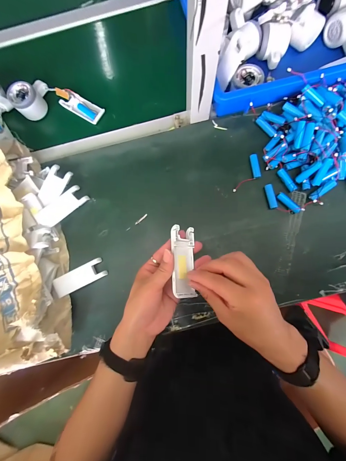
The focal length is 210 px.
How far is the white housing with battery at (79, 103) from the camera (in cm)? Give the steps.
Edge pixels: (54, 89), (102, 116)
Real span ≈ 12.3 cm
Span in the image = √((102 - 54)² + (116 - 89)²) = 55 px
Depth = focal length × real span / span in the image = 210 × 12.3 / 55 = 47.0 cm
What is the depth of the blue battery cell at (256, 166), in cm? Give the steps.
Edge pixels: (252, 154), (257, 178)
Real span ≈ 5.0 cm
Span in the image = √((257 - 252)² + (178 - 154)²) = 25 px
Depth = focal length × real span / span in the image = 210 × 5.0 / 25 = 42.0 cm
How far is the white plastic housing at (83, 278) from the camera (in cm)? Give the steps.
Edge pixels: (55, 296), (107, 270)
Real span ≈ 11.5 cm
Span in the image = √((107 - 55)² + (296 - 270)²) = 58 px
Depth = focal length × real span / span in the image = 210 × 11.5 / 58 = 41.6 cm
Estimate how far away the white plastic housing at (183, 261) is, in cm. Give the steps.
Edge pixels: (178, 225), (182, 299)
Real span ≈ 11.0 cm
Span in the image = √((182 - 178)² + (299 - 225)²) = 74 px
Depth = focal length × real span / span in the image = 210 × 11.0 / 74 = 31.2 cm
